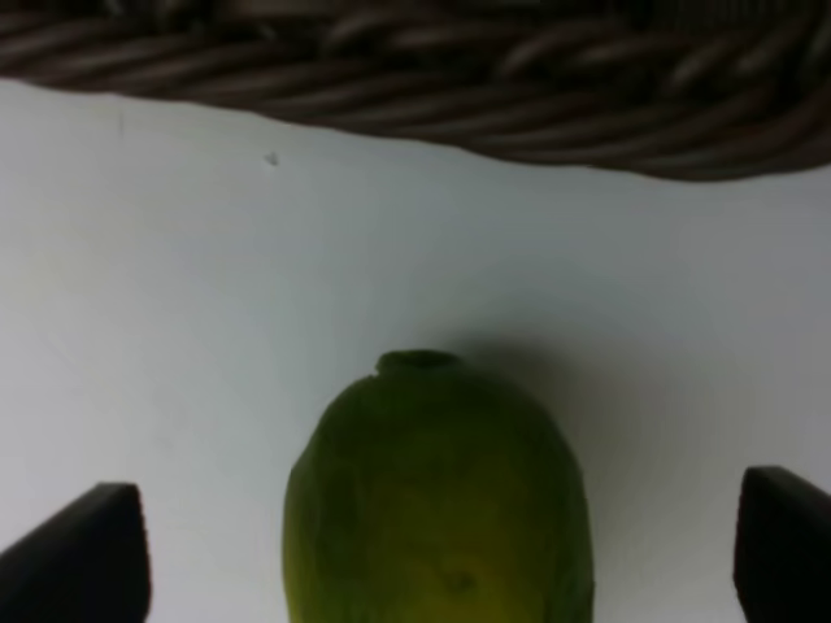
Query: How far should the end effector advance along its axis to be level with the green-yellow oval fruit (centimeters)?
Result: ~1.3 cm
